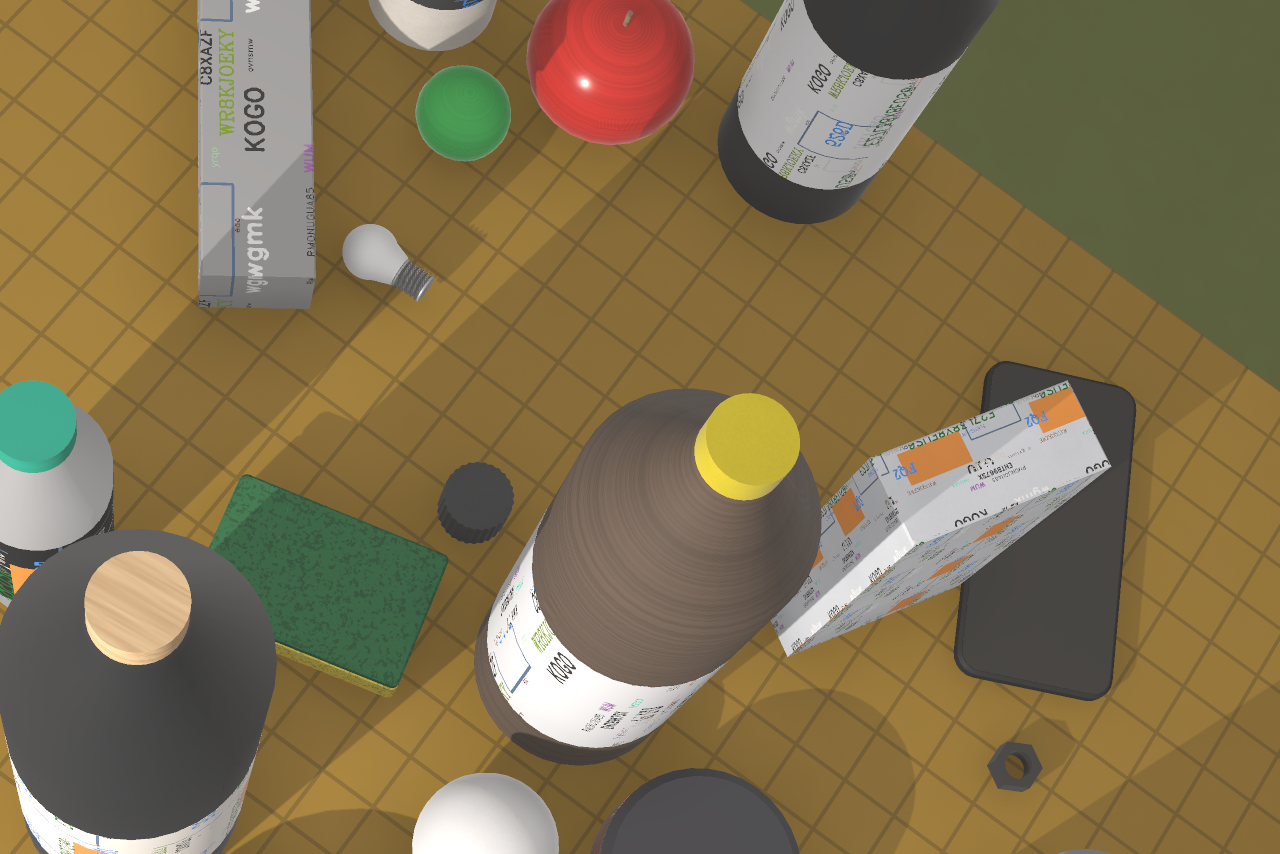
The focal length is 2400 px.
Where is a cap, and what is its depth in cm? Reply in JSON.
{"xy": [475, 502], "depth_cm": 102.0}
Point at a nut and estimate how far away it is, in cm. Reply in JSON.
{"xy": [1026, 760], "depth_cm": 105.1}
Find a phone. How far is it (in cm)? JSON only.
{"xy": [1057, 567], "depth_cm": 108.0}
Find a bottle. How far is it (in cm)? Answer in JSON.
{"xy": [648, 572], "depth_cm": 78.4}
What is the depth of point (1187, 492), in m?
1.11
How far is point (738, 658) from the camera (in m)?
1.04
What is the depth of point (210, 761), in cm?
74.7
